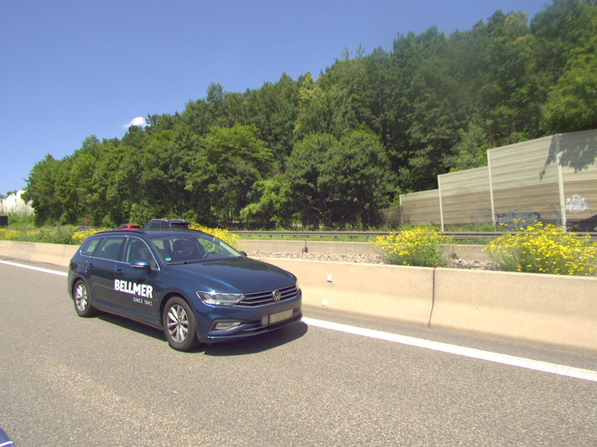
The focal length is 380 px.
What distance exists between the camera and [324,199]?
34575mm

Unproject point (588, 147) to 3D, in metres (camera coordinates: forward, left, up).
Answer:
(20.96, -15.15, 3.91)

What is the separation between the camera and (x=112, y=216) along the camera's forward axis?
194ft

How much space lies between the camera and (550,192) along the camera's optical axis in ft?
73.0

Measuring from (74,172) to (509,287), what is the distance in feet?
245

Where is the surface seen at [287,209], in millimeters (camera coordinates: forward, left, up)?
(39775, 1237, 1421)

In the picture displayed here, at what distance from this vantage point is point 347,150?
30075mm

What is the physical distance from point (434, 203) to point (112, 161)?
4887 centimetres

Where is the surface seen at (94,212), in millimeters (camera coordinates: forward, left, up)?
(65806, 36180, 1997)

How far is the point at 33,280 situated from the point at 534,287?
1220 centimetres

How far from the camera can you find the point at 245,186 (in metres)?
40.2

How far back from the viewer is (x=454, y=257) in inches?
279

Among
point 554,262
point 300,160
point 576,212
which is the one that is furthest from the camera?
point 300,160

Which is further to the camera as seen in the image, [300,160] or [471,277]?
[300,160]

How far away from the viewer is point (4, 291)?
8.96 metres

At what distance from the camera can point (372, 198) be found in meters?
30.1

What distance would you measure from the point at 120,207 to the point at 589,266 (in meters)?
63.8

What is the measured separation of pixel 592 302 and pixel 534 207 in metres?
21.4

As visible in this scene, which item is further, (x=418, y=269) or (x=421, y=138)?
(x=421, y=138)

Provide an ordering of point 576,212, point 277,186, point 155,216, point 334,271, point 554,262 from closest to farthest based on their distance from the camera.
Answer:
1. point 554,262
2. point 334,271
3. point 576,212
4. point 277,186
5. point 155,216

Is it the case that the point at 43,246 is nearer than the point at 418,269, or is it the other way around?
the point at 418,269

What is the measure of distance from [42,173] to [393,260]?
287 ft

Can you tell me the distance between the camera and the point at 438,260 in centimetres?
668
